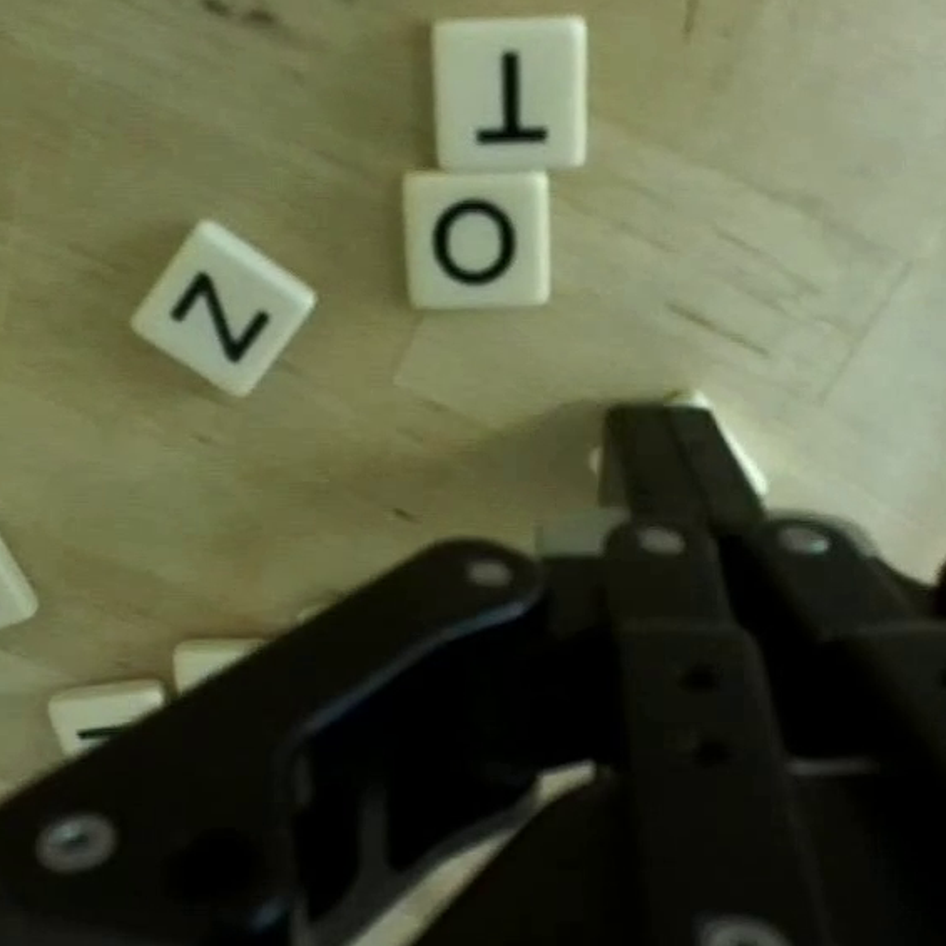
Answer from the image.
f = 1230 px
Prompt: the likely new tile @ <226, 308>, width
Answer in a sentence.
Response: The width of the likely new tile @ <226, 308> is 1.9cm.

